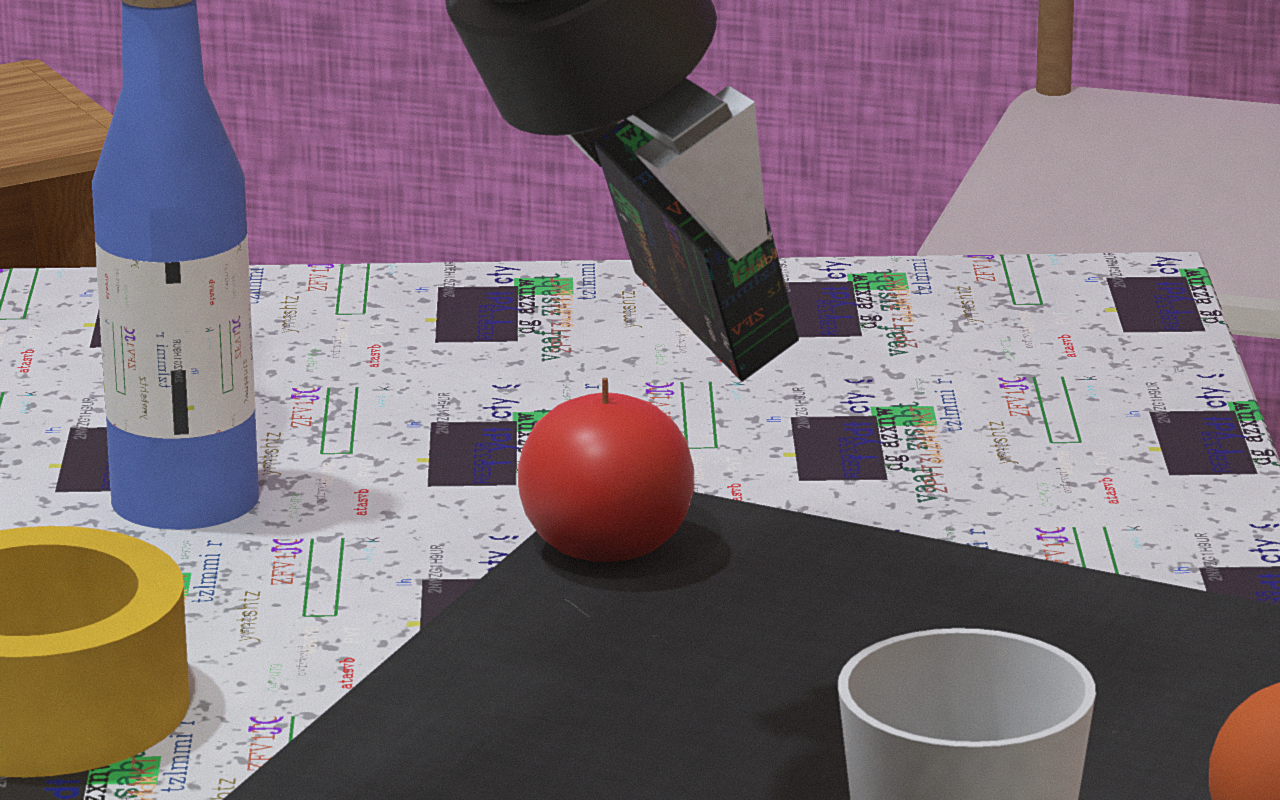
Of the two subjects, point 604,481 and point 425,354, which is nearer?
point 604,481

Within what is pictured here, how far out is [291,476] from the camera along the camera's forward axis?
1795mm

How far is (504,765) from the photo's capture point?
1.56 m

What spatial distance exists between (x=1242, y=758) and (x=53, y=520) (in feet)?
1.75

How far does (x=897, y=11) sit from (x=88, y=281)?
1.92 m

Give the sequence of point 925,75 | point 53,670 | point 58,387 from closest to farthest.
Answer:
1. point 53,670
2. point 58,387
3. point 925,75

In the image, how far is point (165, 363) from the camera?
1720mm

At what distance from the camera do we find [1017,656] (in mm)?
1411

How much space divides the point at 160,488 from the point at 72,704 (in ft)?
0.67

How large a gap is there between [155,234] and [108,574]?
0.15 metres

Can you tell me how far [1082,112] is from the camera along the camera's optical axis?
136.14 inches

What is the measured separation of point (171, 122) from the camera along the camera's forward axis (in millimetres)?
1692

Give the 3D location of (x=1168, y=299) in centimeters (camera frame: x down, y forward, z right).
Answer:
(-4.5, 196.5, 23.7)

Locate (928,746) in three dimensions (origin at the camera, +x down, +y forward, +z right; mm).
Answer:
(107, 1346, 89)

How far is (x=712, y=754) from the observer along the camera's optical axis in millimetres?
1572

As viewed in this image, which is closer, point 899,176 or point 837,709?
point 837,709

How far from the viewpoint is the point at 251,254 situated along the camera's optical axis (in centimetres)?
410.9
